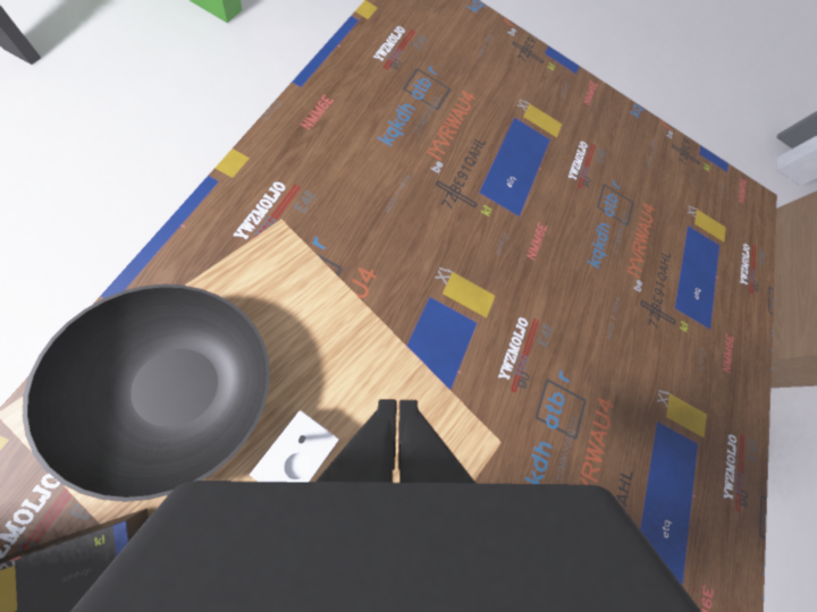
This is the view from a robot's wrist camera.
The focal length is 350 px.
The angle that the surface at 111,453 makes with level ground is 41 deg.
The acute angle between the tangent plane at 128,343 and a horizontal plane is 33 deg.
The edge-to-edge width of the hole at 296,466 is 22 millimeters.
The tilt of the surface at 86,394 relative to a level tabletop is 39 deg.
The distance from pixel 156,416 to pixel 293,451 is 130 millimeters.
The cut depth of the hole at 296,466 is 8 millimeters.
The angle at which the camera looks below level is 68 deg.
